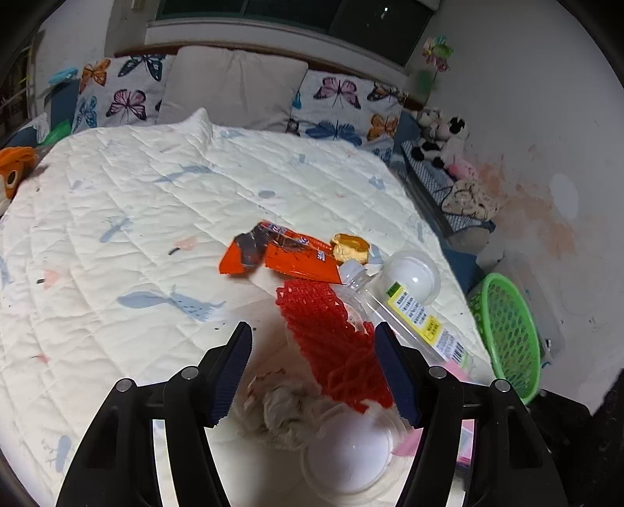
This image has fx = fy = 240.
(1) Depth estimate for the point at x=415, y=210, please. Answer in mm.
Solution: The point at x=415, y=210 sits about 421 mm away.
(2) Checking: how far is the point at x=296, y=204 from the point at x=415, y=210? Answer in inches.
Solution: It comes to 9.7 in.
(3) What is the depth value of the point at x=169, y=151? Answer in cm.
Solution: Approximately 29.7 cm.
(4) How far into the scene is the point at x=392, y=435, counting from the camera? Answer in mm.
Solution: The point at x=392, y=435 sits about 169 mm away.
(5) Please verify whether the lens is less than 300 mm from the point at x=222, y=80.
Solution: no
